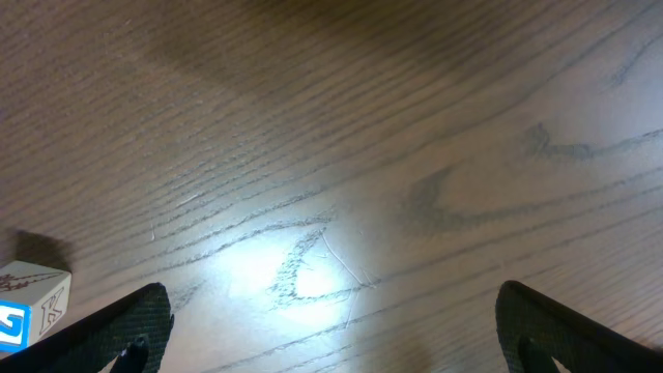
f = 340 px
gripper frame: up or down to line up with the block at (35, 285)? down
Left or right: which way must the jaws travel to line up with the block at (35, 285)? left
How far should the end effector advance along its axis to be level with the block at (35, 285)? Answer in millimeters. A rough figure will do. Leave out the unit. 61
